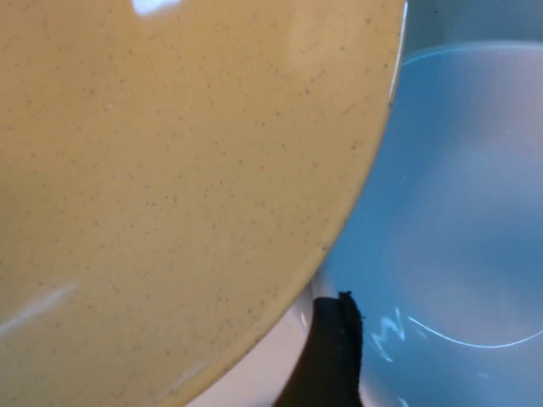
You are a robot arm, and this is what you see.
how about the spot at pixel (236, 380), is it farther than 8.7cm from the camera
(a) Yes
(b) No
(a)
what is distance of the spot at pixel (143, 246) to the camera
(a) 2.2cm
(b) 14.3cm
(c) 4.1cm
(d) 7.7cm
(b)
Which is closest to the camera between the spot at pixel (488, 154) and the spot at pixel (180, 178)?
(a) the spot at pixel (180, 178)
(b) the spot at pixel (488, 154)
(a)
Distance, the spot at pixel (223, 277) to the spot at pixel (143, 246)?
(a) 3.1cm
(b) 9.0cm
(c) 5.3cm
(a)
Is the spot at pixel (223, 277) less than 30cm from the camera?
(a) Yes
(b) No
(a)
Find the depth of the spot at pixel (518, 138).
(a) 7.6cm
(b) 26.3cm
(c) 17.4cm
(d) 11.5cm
(c)
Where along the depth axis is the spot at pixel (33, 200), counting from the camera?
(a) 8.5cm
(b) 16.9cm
(b)
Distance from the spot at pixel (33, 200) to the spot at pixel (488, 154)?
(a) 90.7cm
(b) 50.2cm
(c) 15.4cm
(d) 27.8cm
(c)
